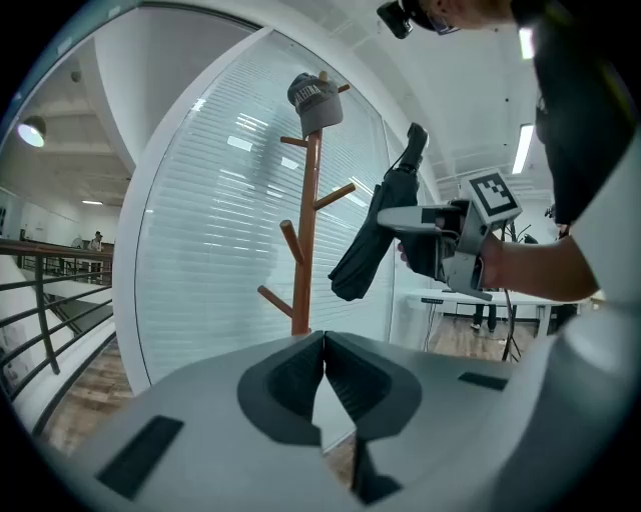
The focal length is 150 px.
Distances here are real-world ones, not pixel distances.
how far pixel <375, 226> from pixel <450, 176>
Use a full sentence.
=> The distance separating pixel <375, 226> and pixel <450, 176> is roughly 371.5 centimeters.
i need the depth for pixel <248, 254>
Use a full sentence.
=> The range from the camera to pixel <248, 254> is 34.6 centimeters.
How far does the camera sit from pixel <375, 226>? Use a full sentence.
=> Judging by eye, pixel <375, 226> is 21.1 centimeters from the camera.
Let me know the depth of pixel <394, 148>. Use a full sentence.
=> Pixel <394, 148> lies at roughly 107.1 centimeters from the camera.
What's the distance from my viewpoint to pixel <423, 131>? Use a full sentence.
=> From the viewpoint of this photo, pixel <423, 131> is 18.5 centimeters away.
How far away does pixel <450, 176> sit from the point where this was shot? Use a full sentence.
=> From the lens, pixel <450, 176> is about 233.1 centimeters away.
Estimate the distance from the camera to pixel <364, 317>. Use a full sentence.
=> The camera sees pixel <364, 317> at a depth of 65.1 centimeters.
